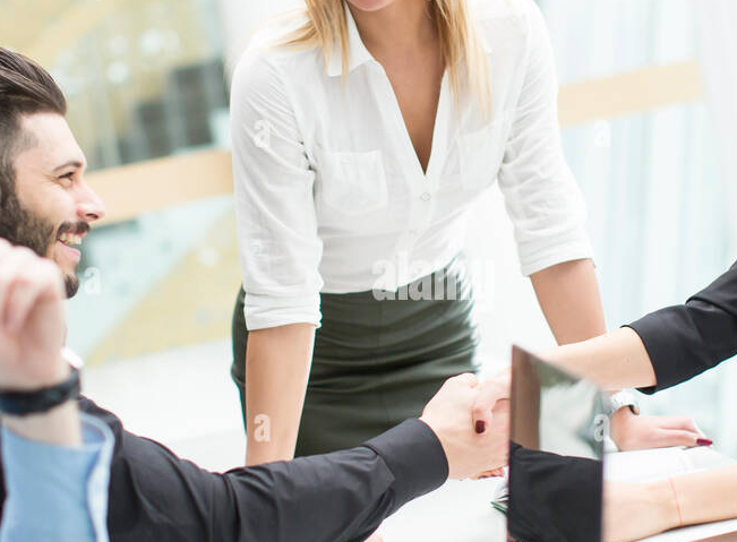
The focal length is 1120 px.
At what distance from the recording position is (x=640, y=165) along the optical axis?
4332 millimetres

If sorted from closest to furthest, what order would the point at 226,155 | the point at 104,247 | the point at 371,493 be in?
1. the point at 371,493
2. the point at 226,155
3. the point at 104,247

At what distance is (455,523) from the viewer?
1.50 metres

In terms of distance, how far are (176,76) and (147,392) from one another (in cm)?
147

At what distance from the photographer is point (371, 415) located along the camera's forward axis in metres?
2.23

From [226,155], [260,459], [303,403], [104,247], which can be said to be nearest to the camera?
[260,459]

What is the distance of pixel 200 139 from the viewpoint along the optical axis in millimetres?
5392

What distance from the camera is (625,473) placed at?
155 centimetres

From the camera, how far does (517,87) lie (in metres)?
2.09

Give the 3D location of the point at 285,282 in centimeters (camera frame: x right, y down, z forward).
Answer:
(-14, 2, 198)

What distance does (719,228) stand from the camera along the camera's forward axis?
3924 mm

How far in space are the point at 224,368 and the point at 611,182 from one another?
6.73 ft

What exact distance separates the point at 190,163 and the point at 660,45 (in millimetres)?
1759

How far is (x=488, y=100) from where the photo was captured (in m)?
2.04

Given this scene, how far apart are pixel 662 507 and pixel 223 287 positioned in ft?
14.1

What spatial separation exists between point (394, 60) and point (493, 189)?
86.2 inches

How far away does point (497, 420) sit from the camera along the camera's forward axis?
1413 millimetres

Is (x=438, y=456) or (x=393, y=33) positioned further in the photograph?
(x=393, y=33)

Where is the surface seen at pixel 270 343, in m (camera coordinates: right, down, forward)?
(-0.17, 0.13, 1.99)

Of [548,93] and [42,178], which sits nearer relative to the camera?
[42,178]

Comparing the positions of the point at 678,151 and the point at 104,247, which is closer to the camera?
the point at 678,151

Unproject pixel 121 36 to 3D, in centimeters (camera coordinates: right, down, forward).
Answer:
(-112, -107, 526)

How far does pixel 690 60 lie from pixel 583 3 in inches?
41.3
